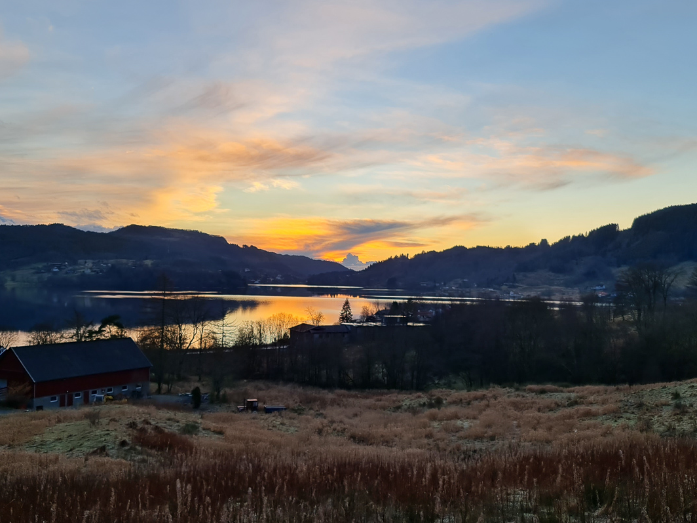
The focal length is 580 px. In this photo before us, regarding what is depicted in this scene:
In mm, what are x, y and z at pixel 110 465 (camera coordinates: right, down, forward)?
(-6194, 5345, 15005)

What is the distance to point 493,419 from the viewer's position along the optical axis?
30933mm

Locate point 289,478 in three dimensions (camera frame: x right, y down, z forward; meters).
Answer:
(-1.04, 3.85, 10.14)

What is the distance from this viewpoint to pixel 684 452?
1055 cm

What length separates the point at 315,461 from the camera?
13245 millimetres

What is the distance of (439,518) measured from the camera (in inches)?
295

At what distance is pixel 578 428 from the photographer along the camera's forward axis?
986 inches

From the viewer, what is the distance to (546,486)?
28.7 ft

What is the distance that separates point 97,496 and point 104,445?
11.5 metres

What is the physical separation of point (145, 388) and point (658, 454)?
54.5 m

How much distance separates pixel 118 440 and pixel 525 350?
56.9m

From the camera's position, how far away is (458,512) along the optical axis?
7540 millimetres

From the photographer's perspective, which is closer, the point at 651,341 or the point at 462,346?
the point at 651,341

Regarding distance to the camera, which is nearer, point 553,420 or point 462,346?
point 553,420

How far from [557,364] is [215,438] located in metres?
51.1

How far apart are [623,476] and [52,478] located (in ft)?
34.5

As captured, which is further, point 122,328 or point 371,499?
point 122,328

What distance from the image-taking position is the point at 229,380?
5796 cm

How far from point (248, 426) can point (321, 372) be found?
38.9 m

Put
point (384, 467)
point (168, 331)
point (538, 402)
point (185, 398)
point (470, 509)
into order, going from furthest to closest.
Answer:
point (168, 331) → point (185, 398) → point (538, 402) → point (384, 467) → point (470, 509)

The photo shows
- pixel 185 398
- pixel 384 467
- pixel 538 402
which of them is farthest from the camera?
pixel 185 398

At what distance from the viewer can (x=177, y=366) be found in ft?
217

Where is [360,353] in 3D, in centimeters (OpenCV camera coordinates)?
(159, 1204, 7422)
